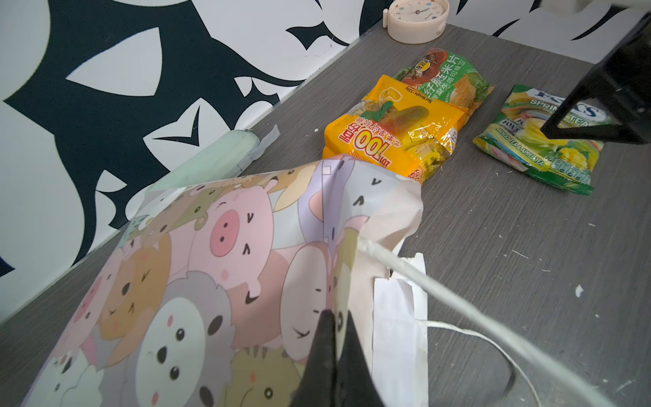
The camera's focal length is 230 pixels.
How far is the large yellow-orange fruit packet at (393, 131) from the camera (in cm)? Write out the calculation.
True size ≈ 14.8 cm
Endpoints: (346, 113), (450, 153)
Apparent size = √((450 - 346)² + (153 - 113)²) = 111 px
Depth = focal length · true size / apparent size = 230 · 14.8 / 111 = 30.7 cm
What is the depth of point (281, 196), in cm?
15.1
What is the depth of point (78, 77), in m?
0.270
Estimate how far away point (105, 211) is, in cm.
35.6
